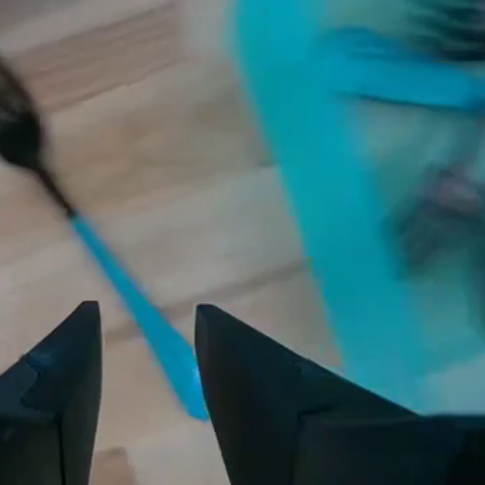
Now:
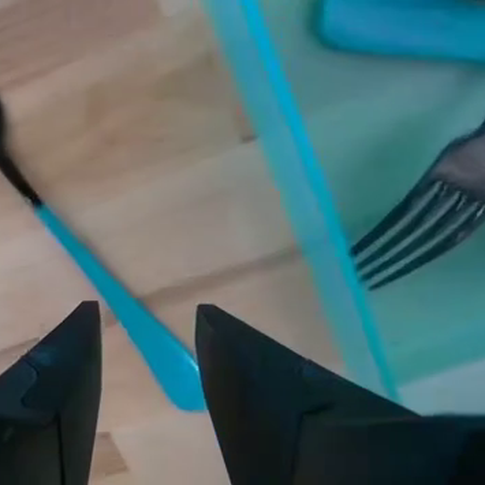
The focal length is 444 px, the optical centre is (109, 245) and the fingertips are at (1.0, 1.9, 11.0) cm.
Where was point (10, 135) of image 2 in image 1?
[48, 152]
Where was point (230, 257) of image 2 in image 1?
[244, 270]
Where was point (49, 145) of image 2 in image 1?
[86, 162]
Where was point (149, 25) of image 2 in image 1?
[181, 62]
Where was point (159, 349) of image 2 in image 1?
[178, 360]
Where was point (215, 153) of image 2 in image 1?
[236, 175]
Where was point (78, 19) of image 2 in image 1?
[119, 54]
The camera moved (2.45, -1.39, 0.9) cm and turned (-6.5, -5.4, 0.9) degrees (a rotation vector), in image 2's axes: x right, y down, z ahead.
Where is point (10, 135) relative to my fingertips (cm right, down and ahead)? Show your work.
In image 1: (48, 152)
Lens distortion: small
With the camera's turn undone = (48, 152) rotated by (6.5, 5.4, -0.9) degrees = (87, 100)
Parallax in x = 87 − 10 = 77 px
Pixels from centre = 87 − 109 = -22 px
Depth = (focal length × move right − pixels from centre × move ahead) ÷ parallax = (444 × 2.45 − (-22) × 0.9) ÷ 77 = (1087.8 − (-19.8)) ÷ 77 = 1107.6 ÷ 77 = 14.4 cm
Right of the camera = (x − centre x) × depth ÷ focal length = (10 − 109) × 14.4 ÷ 444 = -3.2 cm
Down from the camera = (y − centre y) × depth ÷ focal length = (135 − 245) × 14.4 ÷ 444 = -3.6 cm
Offset = (right, down, depth) − fingertips = (-3.2, -3.6, 14.4) − (1.0, 1.9, 11.0) = (-4.2, -5.5, 3.4) cm
Is that point where the fingertips would close? no
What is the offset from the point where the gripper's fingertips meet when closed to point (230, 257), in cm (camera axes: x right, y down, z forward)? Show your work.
In image 1: (244, 270)
Lens distortion: small
With the camera's turn undone = (244, 270) rotated by (6.5, 5.4, -0.9) degrees = (291, 217)
Parallax in x = 291 − 230 = 61 px
Pixels from centre = 291 − 109 = 182 px
Depth = (focal length × move right − pixels from centre × move ahead) ÷ parallax = (444 × 2.45 − 182 × 0.9) ÷ 61 = (1087.8 − 163.8) ÷ 61 = 924 ÷ 61 = 15.1 cm
Right of the camera = (x − centre x) × depth ÷ focal length = (230 − 109) × 15.1 ÷ 444 = 4.1 cm
Down from the camera = (y − centre y) × depth ÷ focal length = (257 − 245) × 15.1 ÷ 444 = 0.4 cm
Offset = (right, down, depth) − fingertips = (4.1, 0.4, 15.1) − (1.0, 1.9, 11.0) = (3.1, -1.5, 4.1) cm
Is that point where the fingertips would close? no
